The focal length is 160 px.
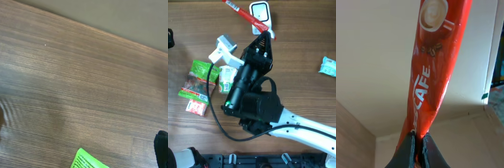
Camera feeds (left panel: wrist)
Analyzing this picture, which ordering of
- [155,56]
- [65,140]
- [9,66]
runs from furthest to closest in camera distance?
[155,56]
[9,66]
[65,140]

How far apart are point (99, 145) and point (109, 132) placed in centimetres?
3.9

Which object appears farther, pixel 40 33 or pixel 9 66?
pixel 40 33

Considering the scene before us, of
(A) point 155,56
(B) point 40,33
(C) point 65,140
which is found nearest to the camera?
(C) point 65,140

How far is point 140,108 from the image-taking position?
0.401 m

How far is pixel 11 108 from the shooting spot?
317mm

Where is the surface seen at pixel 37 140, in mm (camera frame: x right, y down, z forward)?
(-92, 112, 309)

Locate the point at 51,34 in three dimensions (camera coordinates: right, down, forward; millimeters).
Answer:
(-85, -130, 412)

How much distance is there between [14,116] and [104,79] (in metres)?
0.227

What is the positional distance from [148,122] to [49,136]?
24.2 cm

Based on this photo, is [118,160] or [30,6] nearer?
[118,160]

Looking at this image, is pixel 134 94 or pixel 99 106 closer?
pixel 99 106

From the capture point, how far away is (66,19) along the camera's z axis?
445 millimetres

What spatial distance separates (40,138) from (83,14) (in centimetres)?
33.3

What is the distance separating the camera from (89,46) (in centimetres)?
43.0

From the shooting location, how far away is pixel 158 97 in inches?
16.84

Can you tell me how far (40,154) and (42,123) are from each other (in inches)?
2.38

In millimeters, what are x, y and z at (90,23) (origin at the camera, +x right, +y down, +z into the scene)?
(18, -174, 455)

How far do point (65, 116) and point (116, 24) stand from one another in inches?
11.31

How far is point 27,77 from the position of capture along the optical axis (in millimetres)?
351

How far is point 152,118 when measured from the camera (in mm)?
399

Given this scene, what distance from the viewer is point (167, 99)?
1.422 ft

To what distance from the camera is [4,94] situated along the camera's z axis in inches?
12.75
